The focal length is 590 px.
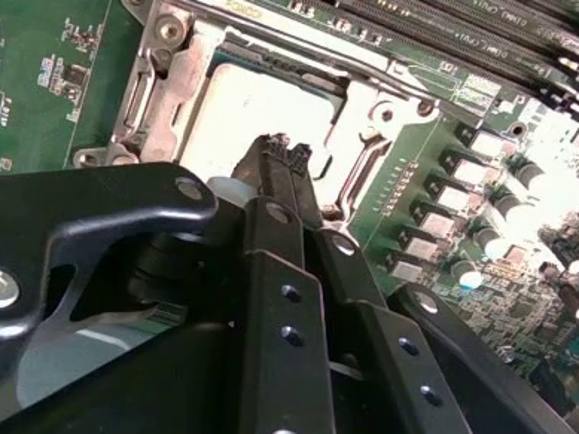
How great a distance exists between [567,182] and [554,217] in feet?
0.046

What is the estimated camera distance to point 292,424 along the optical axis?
6.9cm

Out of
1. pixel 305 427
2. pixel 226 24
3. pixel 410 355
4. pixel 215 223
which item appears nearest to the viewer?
pixel 305 427

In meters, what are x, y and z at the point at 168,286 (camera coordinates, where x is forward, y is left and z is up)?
(0.108, 0.022, -0.013)

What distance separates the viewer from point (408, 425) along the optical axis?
0.260 ft

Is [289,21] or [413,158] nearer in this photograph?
[289,21]

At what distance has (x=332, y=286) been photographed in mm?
111

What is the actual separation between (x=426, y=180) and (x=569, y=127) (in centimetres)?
4.7

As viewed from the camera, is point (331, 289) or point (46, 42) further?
point (46, 42)

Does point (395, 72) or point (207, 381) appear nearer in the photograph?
point (207, 381)

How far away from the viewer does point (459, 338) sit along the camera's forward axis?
0.114 meters

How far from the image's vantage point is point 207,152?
182 millimetres

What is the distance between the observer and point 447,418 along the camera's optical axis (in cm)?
8.4

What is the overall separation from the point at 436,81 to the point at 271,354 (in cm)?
13.2

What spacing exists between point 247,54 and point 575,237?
134 millimetres

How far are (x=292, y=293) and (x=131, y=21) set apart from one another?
11.1 cm

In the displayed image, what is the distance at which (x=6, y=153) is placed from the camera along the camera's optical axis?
7.27 inches

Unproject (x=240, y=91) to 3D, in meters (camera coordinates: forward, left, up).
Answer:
(0.173, 0.015, 0.037)

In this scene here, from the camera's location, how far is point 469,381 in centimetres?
10.7

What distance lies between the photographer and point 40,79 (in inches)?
6.85

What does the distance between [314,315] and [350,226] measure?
11.8 cm

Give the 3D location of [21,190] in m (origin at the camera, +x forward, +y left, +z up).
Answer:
(0.087, 0.041, 0.004)

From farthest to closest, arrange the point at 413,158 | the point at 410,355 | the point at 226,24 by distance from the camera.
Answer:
the point at 413,158, the point at 226,24, the point at 410,355
